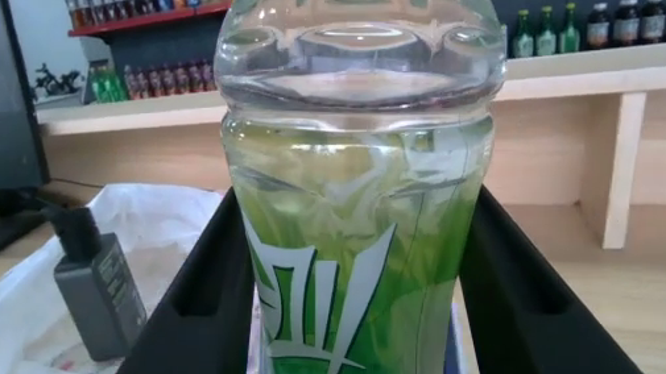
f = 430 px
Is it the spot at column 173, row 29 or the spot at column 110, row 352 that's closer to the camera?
the spot at column 110, row 352
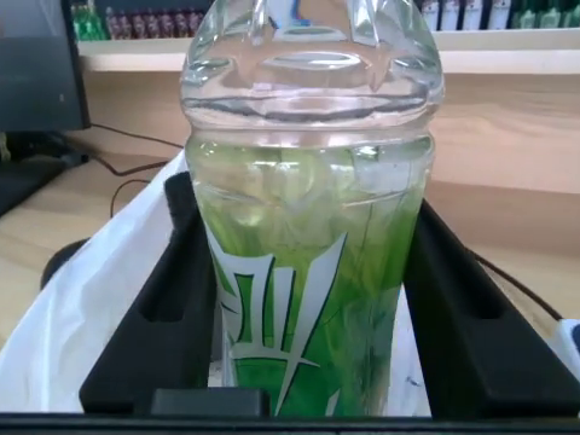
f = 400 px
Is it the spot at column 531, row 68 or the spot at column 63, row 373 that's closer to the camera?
the spot at column 63, row 373
